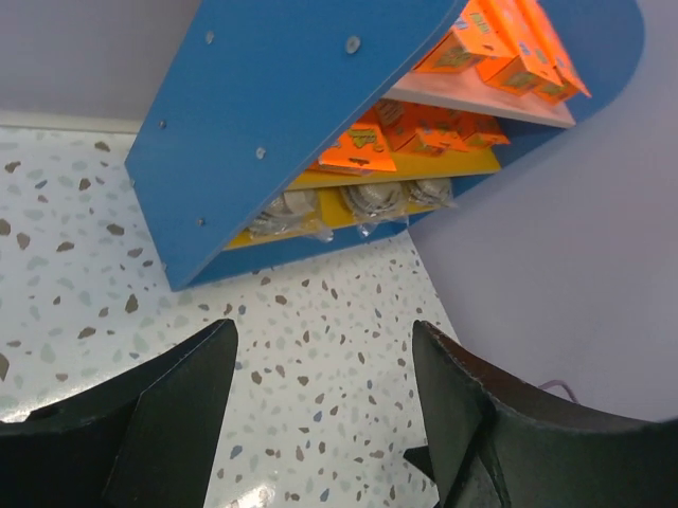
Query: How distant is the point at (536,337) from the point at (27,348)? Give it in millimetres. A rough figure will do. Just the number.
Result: 824
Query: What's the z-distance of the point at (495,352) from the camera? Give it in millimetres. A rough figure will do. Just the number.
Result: 892
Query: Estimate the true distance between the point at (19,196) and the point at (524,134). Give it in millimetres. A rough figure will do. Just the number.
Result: 726
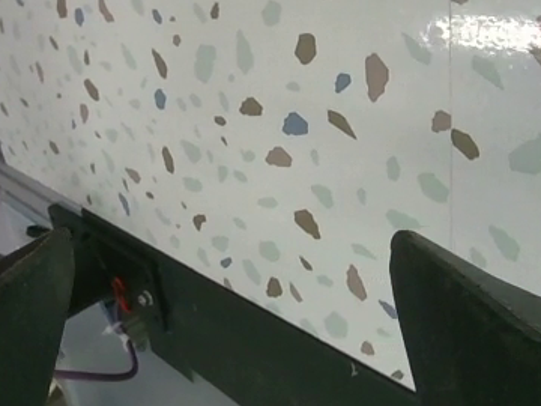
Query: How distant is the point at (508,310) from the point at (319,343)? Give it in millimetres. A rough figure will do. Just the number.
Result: 274
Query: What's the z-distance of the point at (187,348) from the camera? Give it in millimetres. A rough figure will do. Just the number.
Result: 501
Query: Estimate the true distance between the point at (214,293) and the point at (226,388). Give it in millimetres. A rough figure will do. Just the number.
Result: 92
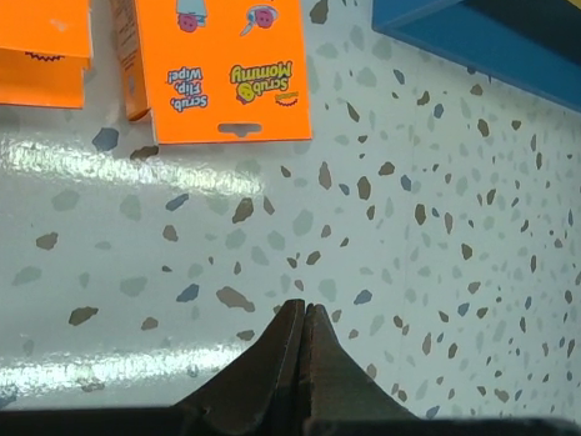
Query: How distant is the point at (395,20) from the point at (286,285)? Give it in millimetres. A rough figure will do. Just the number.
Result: 222
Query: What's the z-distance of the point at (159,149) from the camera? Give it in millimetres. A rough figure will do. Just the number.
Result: 301
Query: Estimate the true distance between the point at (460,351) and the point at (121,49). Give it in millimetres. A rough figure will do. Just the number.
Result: 390
